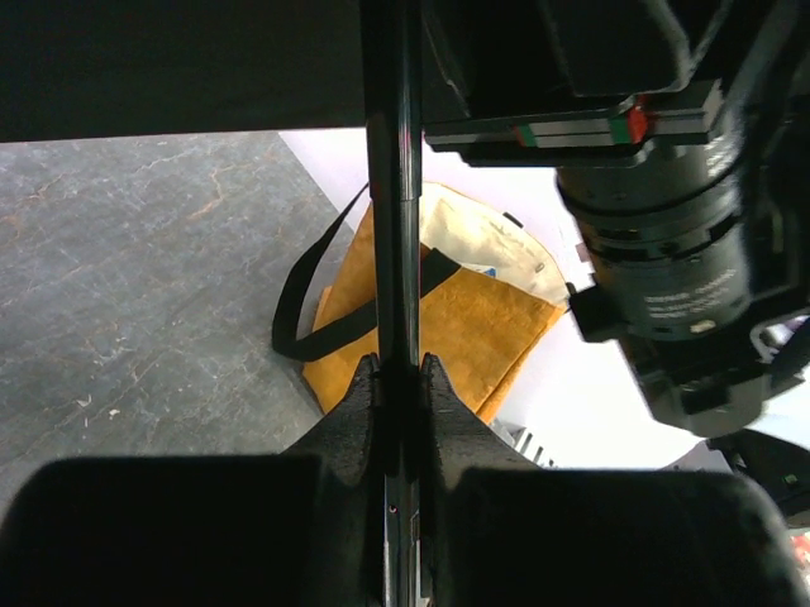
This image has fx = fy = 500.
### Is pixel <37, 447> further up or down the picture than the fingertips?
Down.

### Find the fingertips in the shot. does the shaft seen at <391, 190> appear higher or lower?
Higher.

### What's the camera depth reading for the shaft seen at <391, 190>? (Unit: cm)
10cm.

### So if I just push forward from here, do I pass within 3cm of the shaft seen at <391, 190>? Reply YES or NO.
NO.

